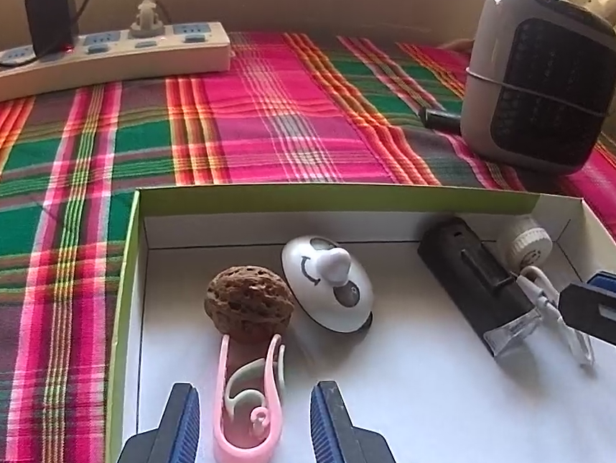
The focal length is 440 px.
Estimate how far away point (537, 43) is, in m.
0.207
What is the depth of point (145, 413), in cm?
14.7
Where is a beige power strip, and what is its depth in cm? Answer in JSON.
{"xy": [187, 48], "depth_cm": 32.4}
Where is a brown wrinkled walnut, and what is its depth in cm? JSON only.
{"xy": [246, 301], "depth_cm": 15.3}
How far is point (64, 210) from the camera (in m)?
0.219
